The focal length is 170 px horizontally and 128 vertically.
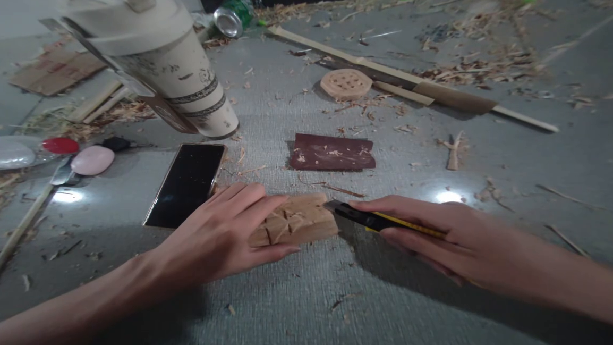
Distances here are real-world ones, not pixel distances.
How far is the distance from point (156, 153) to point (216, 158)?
0.114m

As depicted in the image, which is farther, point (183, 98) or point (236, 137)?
point (236, 137)

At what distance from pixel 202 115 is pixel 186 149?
85mm

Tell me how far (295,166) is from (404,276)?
20.1cm

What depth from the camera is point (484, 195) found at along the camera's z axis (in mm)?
243

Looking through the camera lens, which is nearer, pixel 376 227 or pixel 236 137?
pixel 376 227

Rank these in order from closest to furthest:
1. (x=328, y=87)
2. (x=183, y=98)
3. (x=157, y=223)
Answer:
(x=183, y=98) → (x=157, y=223) → (x=328, y=87)

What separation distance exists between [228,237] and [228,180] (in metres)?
0.118

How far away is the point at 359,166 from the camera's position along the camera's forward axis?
23.4cm

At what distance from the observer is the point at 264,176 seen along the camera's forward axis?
0.770ft

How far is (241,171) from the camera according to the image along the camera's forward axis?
23.6 centimetres

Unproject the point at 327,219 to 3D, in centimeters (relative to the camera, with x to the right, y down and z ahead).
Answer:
(2.3, 7.1, 19.9)

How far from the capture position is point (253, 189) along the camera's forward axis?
170 millimetres

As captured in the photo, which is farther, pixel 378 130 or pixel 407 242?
pixel 378 130

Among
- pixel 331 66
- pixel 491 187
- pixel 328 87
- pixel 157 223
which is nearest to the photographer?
pixel 157 223

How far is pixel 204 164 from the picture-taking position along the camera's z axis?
225mm

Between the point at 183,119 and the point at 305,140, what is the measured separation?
0.536 feet

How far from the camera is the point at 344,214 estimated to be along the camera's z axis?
0.199 m

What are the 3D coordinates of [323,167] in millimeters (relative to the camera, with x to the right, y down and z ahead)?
(22, -9, 236)

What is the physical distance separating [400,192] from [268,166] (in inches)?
7.13

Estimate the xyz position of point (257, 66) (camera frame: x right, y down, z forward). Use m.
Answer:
(-0.105, -0.294, 0.339)

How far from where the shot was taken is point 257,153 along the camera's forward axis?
251mm

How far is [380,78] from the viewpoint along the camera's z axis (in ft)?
1.040
